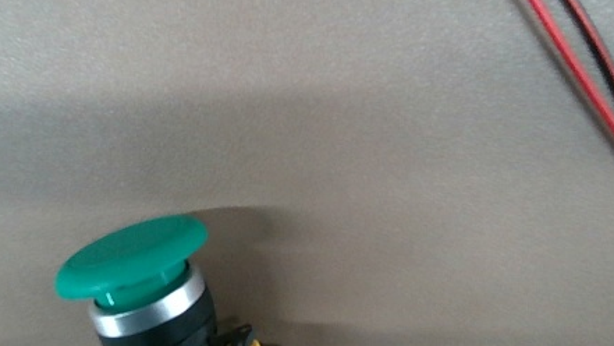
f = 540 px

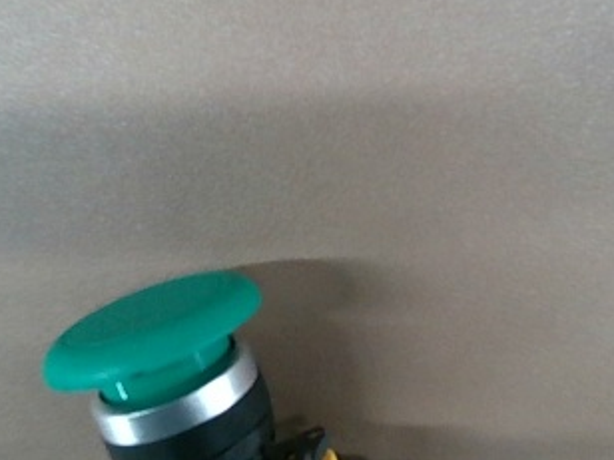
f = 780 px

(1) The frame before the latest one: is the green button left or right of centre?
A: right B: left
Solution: B
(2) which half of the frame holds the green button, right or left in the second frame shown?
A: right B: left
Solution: B
